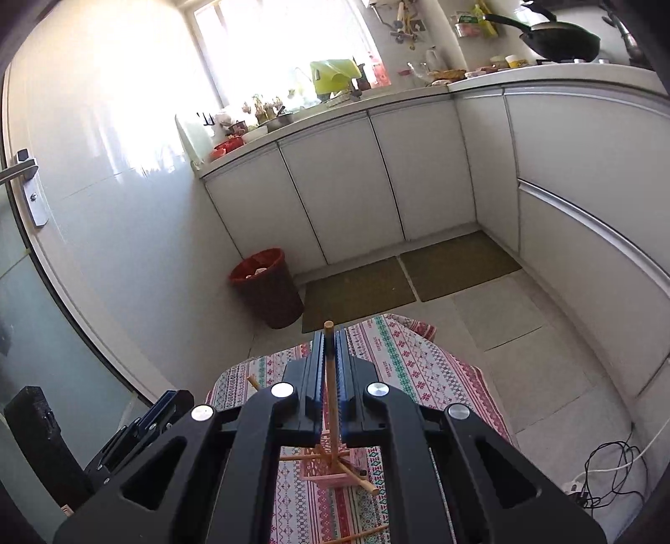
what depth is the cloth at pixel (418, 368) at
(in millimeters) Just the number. 465
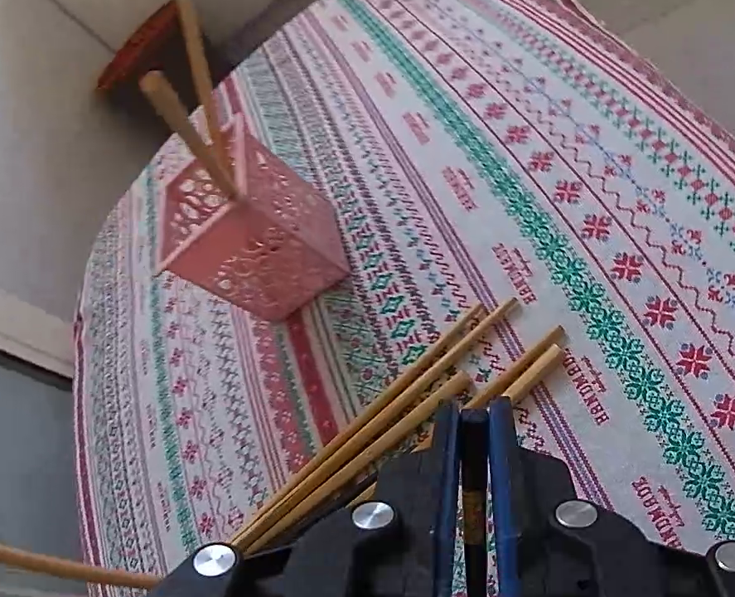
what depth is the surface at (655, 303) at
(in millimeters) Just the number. 207
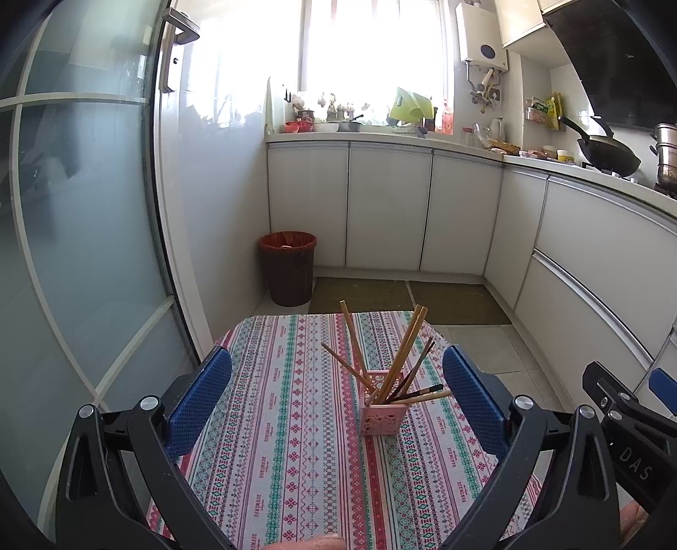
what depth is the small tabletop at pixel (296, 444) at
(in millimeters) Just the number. 367
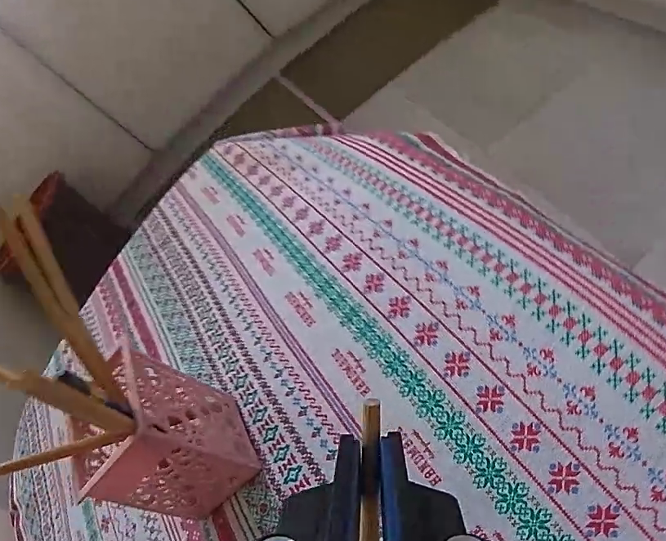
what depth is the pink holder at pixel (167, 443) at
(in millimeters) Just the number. 252
